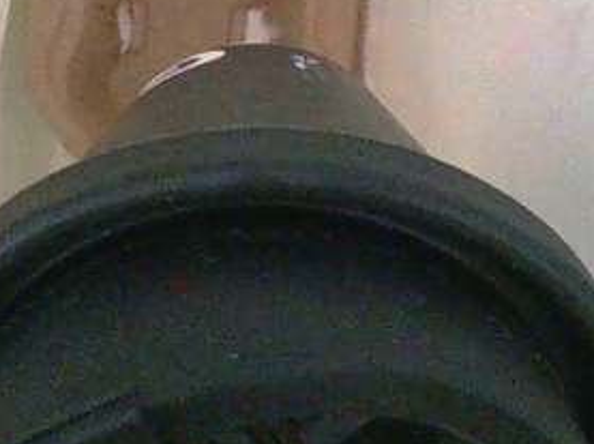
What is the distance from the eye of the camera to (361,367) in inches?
2.61

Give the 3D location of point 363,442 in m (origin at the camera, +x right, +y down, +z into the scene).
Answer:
(0.006, 0.019, 0.072)

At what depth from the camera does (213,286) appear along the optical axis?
0.074m

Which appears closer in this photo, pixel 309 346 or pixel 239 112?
pixel 309 346

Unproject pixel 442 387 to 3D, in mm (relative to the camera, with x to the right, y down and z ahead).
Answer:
(12, 13, 68)

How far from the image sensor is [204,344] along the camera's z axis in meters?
0.068

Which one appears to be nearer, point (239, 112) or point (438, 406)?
point (438, 406)

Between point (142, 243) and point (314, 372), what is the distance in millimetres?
24

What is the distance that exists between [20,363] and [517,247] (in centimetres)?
4.7

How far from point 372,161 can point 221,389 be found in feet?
0.084

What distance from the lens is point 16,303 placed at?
0.266 feet

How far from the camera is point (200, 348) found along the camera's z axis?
68 mm

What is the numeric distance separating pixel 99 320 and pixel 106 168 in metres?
0.014

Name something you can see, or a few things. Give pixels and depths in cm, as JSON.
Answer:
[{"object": "takeout coffee", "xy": [256, 354], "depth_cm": 6.7}]

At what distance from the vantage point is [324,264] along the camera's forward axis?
0.076 metres

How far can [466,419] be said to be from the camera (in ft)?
0.227

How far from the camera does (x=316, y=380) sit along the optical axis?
6.6cm
